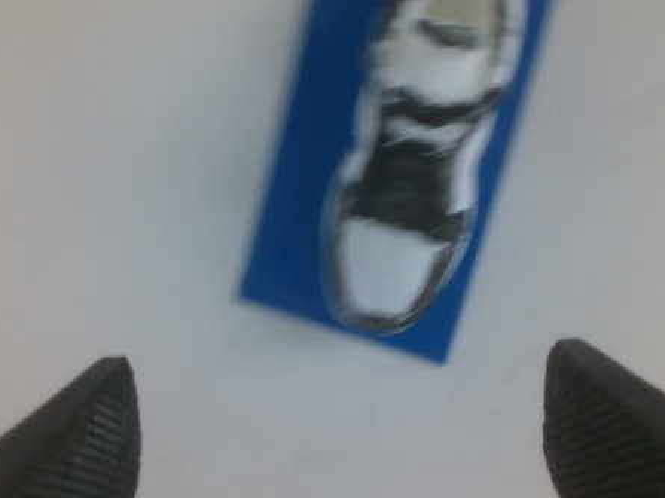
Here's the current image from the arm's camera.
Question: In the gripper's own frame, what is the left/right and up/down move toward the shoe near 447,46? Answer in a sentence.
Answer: That's 3.6 centimeters to the right and 5.0 centimeters up.

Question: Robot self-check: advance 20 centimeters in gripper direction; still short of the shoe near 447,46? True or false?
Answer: False

